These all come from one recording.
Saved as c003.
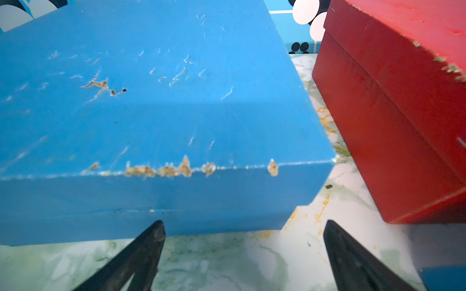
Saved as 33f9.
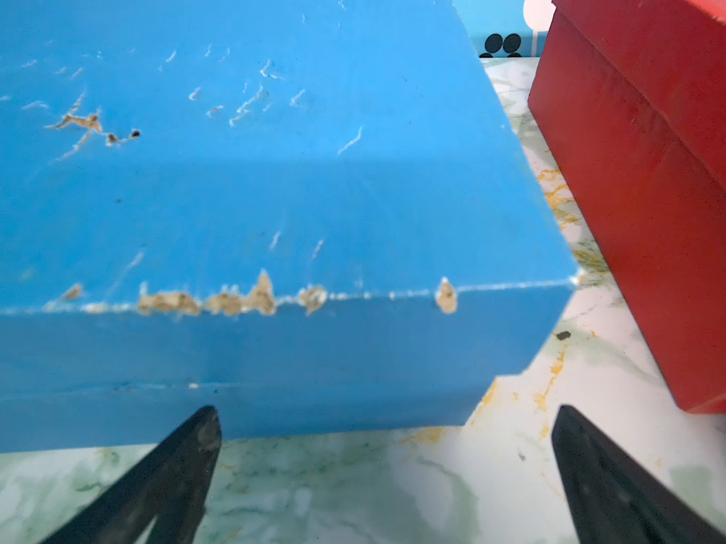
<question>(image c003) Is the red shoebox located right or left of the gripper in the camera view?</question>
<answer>Right.</answer>
